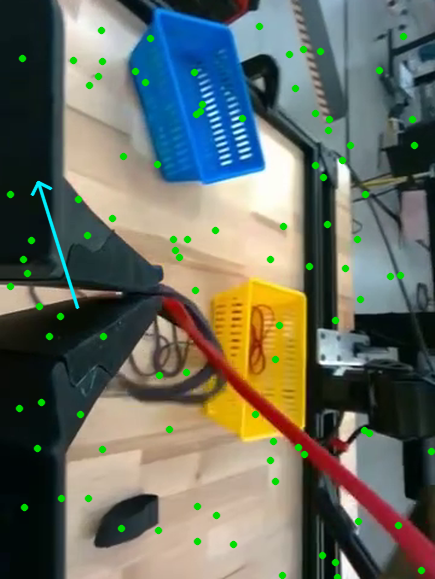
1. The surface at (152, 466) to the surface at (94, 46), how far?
14.7 inches.
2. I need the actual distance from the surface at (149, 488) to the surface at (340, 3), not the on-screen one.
154.7 inches.
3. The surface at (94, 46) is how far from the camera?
12.8 inches.
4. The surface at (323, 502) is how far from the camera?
20.7 inches.
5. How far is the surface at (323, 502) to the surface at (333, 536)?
1.5 inches.
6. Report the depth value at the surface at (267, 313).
19.0 inches.
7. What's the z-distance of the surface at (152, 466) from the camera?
13.9 inches.
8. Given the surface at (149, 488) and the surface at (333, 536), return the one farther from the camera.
The surface at (333, 536).
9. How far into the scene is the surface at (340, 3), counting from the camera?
121.7 inches.
